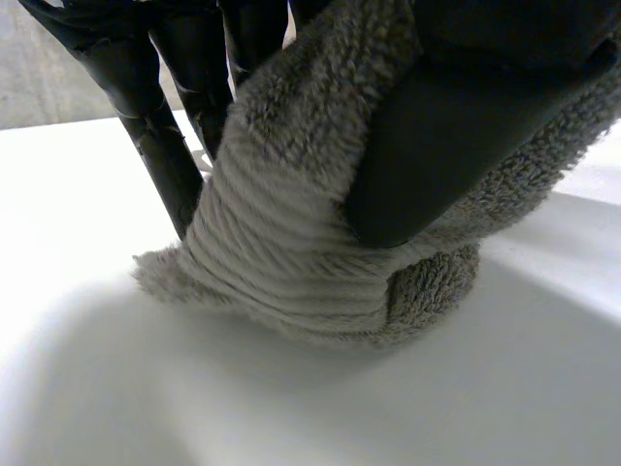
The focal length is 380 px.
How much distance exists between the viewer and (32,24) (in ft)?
1.56

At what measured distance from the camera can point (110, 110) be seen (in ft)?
1.84

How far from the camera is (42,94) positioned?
0.50m

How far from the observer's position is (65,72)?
51.4 centimetres

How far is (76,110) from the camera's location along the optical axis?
536mm

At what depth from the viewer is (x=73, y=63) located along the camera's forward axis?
51.6cm
